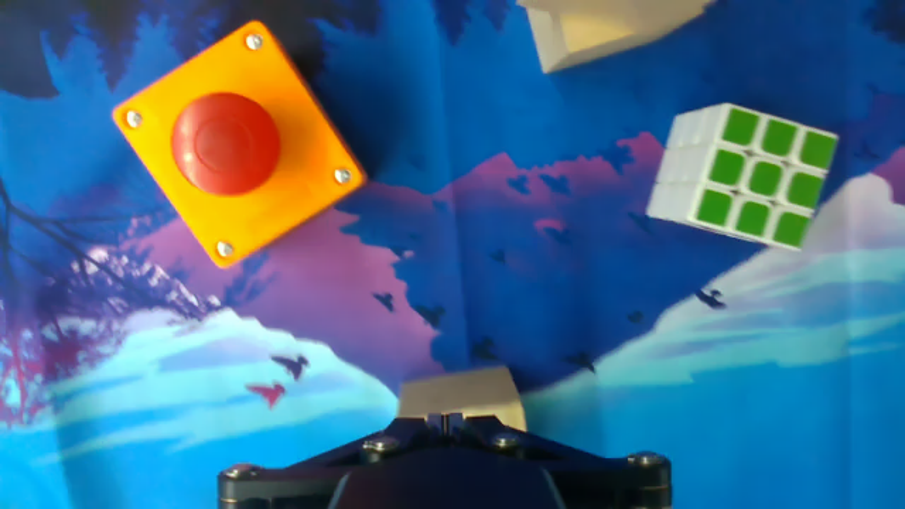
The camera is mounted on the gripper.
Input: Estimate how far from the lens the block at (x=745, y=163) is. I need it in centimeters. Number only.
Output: 28.6
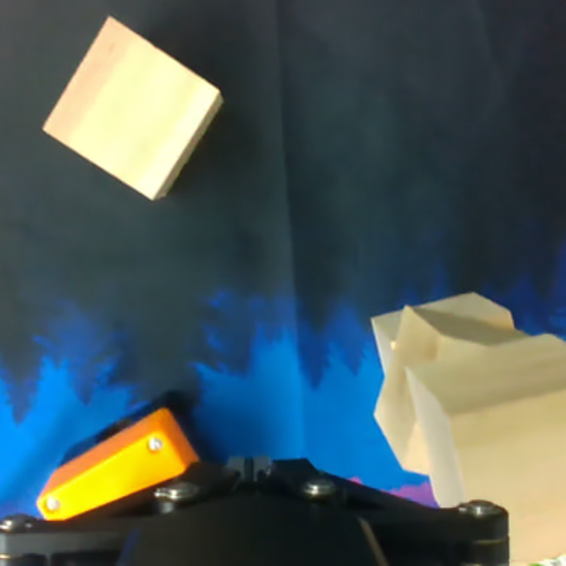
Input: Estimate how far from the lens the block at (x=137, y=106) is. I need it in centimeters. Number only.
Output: 33.8
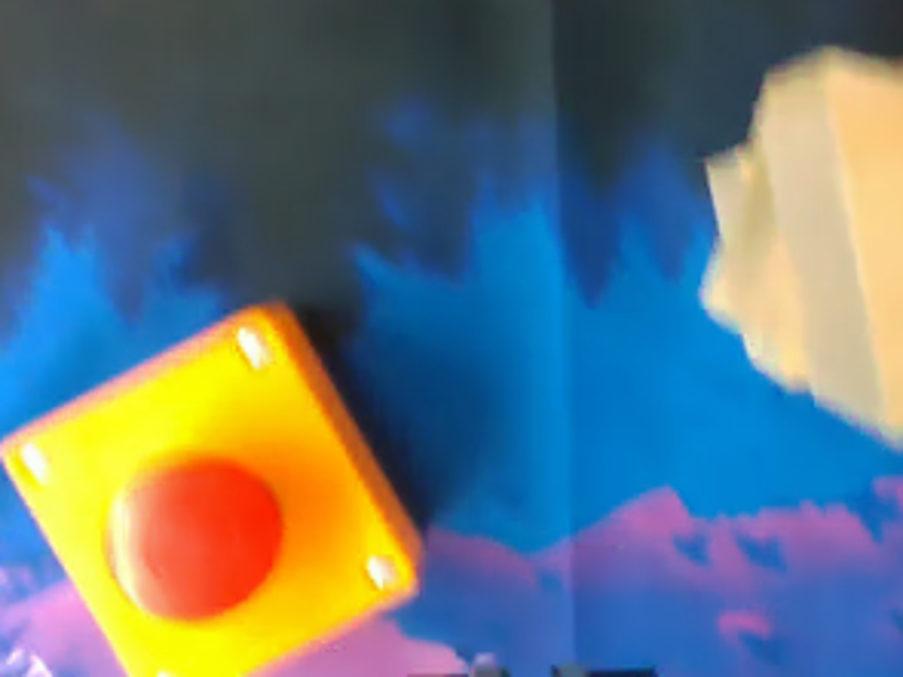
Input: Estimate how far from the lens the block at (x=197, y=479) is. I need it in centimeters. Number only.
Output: 31.0
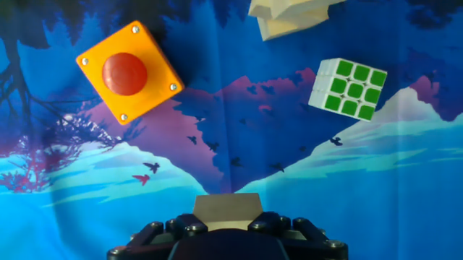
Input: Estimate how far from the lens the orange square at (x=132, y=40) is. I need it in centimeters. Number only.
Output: 31.3
